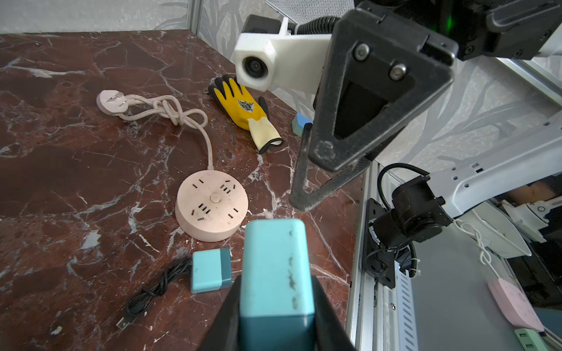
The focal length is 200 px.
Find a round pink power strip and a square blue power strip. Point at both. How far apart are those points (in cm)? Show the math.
Round pink power strip: pixel (211, 204), depth ≈ 28.2 cm
Square blue power strip: pixel (211, 268), depth ≈ 23.4 cm
Gap across the image ≈ 6.7 cm
Depth gap = 28.2 − 23.4 = 4.8 cm
Distance = √(gap across the image² + depth gap²) = √(6.7² + 4.8²) = 8.2 cm
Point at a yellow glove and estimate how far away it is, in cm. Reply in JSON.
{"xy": [248, 113], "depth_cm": 45.9}
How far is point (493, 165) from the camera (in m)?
0.288
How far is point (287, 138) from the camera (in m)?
0.525
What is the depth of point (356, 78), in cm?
10.9
